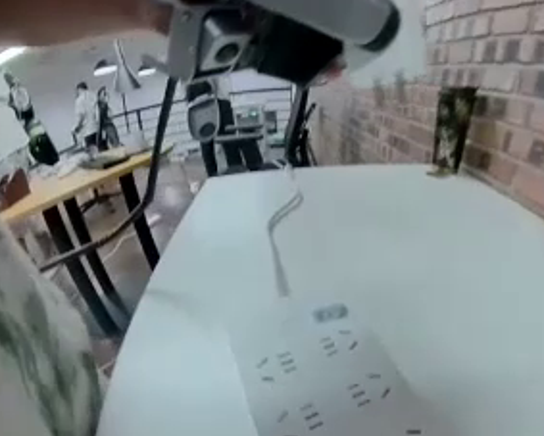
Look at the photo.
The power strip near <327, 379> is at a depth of 15.6 cm.
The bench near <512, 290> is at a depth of 21.8 cm.
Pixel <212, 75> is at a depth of 21.3 cm.
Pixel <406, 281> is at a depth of 26.3 cm.
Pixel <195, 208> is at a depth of 54.7 cm.
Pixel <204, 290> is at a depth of 30.8 cm.
